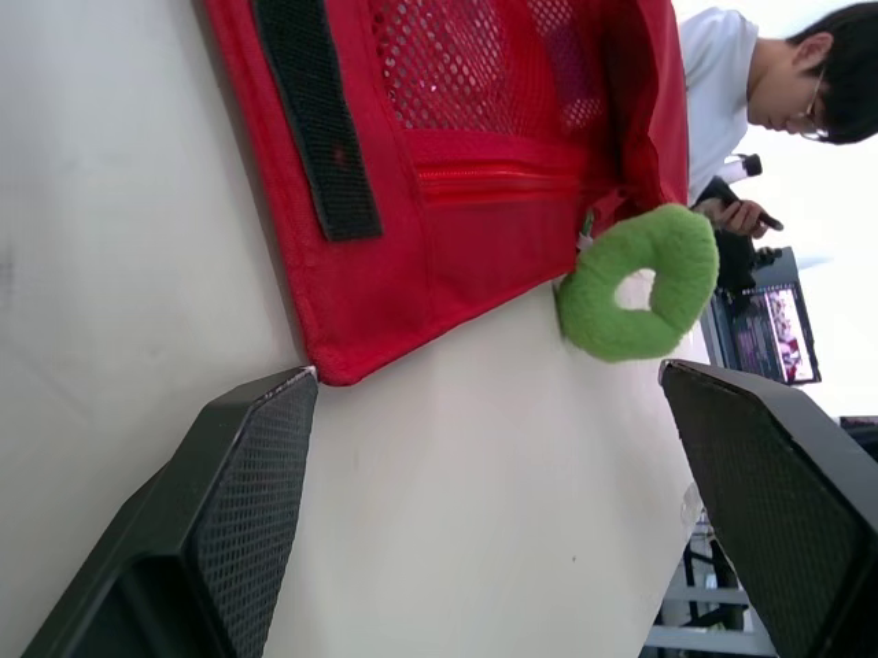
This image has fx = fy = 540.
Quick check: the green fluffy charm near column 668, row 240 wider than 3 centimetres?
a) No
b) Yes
b
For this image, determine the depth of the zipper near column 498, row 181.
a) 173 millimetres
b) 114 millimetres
a
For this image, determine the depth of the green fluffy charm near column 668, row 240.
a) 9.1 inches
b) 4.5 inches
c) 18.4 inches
a
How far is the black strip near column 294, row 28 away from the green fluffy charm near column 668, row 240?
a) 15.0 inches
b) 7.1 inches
b
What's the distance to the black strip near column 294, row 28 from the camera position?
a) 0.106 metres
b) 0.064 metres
a
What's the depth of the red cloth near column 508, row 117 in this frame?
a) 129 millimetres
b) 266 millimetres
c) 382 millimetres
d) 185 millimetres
d
